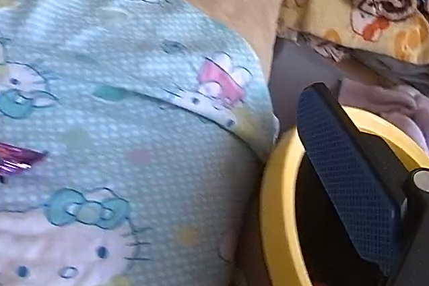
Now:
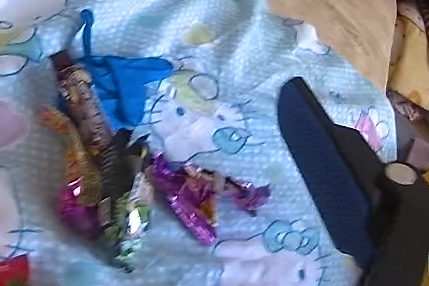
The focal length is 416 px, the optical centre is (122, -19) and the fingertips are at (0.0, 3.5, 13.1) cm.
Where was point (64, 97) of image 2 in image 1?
out of view
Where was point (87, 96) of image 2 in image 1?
out of view
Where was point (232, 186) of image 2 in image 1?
out of view
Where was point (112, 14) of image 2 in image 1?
out of view
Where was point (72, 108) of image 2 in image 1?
out of view
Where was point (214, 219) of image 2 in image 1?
out of view
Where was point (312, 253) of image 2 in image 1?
[119, 228]
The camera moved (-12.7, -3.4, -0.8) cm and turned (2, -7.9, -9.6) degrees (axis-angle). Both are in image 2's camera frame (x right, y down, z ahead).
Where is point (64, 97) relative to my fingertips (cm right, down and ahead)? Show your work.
Match in image 1: out of view, so can't triangulate
Estimated depth ≈ 23.2 cm
Right of the camera ≈ -3.3 cm
Down from the camera ≈ 6.7 cm
Offset = (right, down, depth) - fingertips = (-3.3, 6.7, 23.2) - (0.0, 3.5, 13.1) = (-3.3, 3.2, 10.1) cm
Would the fingertips close on that exact spot? no
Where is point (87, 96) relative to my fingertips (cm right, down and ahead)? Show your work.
Match in image 1: out of view, so can't triangulate
Estimated depth ≈ 22.2 cm
Right of the camera ≈ -2.0 cm
Down from the camera ≈ 6.3 cm
Offset = (right, down, depth) - fingertips = (-2.0, 6.3, 22.2) - (0.0, 3.5, 13.1) = (-2.0, 2.8, 9.1) cm
Would the fingertips close on that exact spot? no
